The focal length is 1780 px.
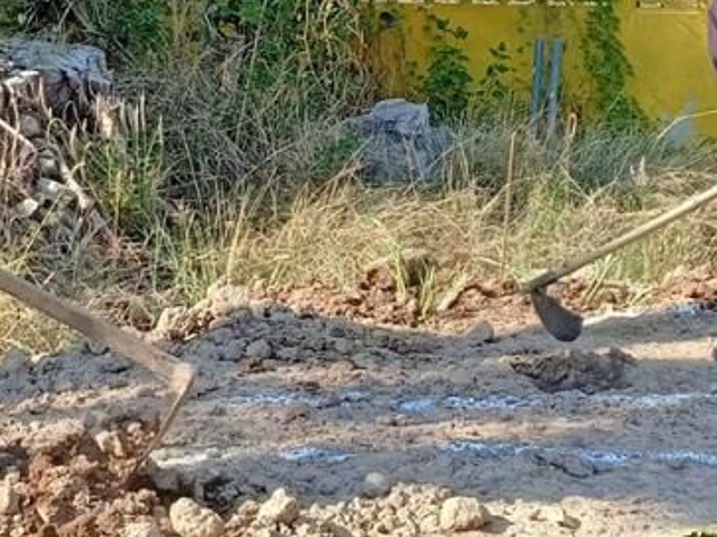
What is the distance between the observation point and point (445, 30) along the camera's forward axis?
959cm

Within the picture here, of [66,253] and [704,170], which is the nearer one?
[66,253]

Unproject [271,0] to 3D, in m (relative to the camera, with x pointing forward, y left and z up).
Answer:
(8.72, 0.43, 1.32)

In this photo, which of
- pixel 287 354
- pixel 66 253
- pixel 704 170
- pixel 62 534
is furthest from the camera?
pixel 704 170

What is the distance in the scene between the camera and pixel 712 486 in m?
4.97

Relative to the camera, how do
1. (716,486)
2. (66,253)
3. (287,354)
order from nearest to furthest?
(716,486) → (287,354) → (66,253)

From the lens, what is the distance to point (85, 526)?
13.3 feet

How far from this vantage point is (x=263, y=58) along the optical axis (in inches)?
339

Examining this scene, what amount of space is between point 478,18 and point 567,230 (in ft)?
8.03

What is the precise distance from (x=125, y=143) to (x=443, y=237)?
1.43 meters

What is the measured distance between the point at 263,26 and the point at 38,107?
5.16 ft

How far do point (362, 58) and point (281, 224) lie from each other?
6.48 feet

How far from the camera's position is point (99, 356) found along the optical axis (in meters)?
5.93

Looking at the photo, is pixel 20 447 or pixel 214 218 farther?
pixel 214 218

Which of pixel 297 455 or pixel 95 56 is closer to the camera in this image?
pixel 297 455

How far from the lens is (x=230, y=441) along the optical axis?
5.14 meters

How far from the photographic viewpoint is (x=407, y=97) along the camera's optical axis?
9590 mm

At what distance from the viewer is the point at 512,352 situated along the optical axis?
20.5 feet

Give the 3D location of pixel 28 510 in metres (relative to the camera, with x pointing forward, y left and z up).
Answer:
(4.17, 0.78, -0.57)

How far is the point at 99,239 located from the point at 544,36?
131 inches

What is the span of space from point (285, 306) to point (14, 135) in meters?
1.58

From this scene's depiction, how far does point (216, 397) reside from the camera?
18.4 ft

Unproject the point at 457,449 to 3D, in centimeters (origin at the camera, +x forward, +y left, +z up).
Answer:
(515, -28, -52)
